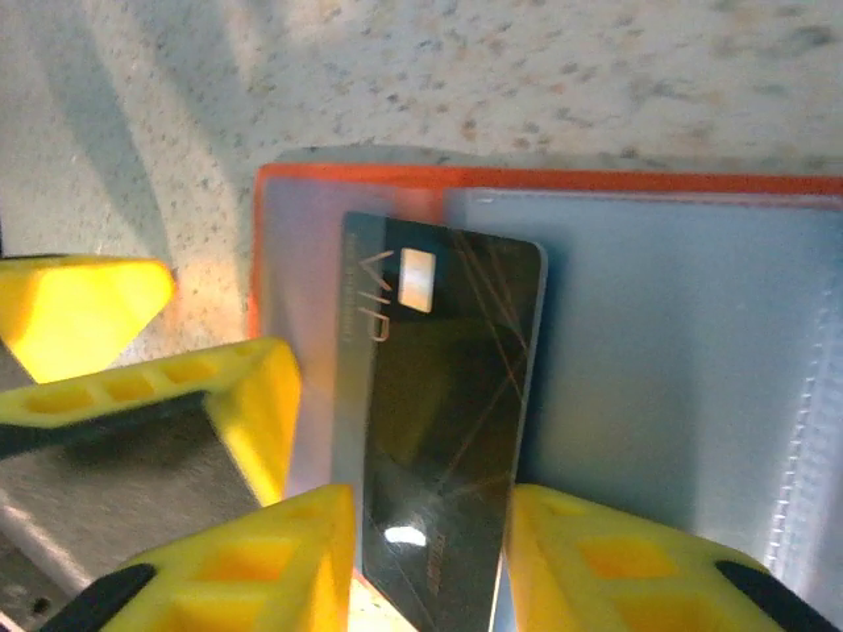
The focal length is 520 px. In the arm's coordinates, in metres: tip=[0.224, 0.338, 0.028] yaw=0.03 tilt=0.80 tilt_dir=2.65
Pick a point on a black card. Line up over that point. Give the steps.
Black card: at (435, 395)
Where the gripper would land: (470, 491)
Error right in the image ≈ -0.009 m
Error up in the image ≈ 0.018 m
Image right, in the arm's axes = (cos(yaw), sin(yaw)) = (cos(0.03), sin(0.03)) = (1.000, 0.030)
Image up, in the arm's axes = (-sin(yaw), cos(yaw)) = (-0.030, 1.000)
Move = error right * image right + error up * image up = -0.009 * (1.000, 0.030) + 0.018 * (-0.030, 1.000) = (-0.010, 0.018) m
Goal = tip + move = (0.224, 0.338) + (-0.010, 0.018) = (0.214, 0.356) m
Distance to move = sqrt((-0.010)^2 + 0.018^2) = 0.021 m
Lined up already (within 0.02 m)? 0.021 >= 0.02, so no
